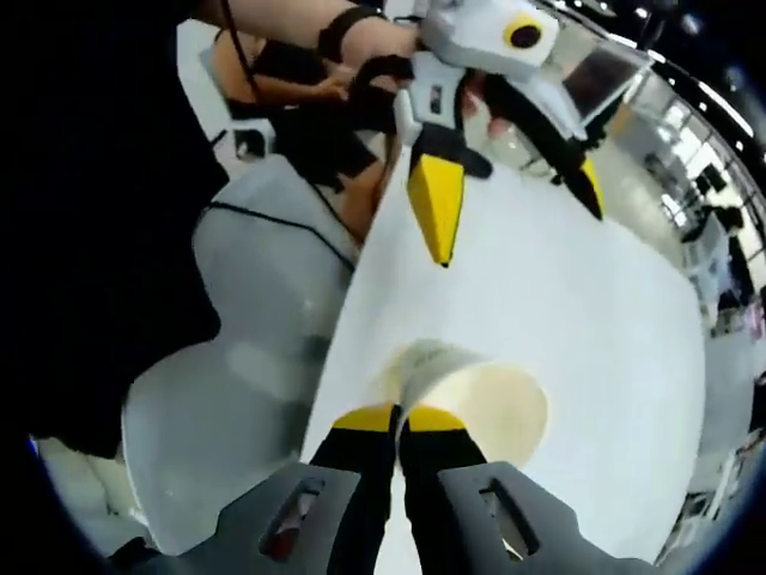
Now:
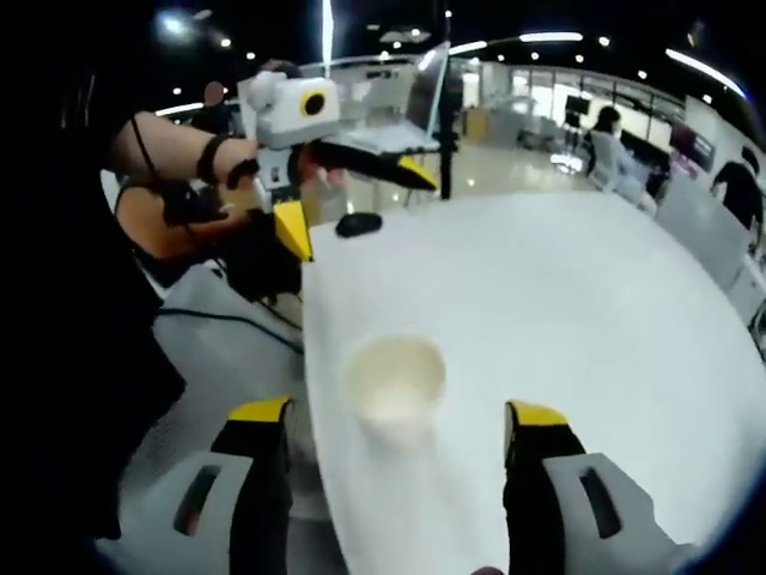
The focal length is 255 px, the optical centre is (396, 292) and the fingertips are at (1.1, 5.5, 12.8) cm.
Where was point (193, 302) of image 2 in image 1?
[257, 200]
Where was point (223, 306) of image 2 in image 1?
[290, 210]
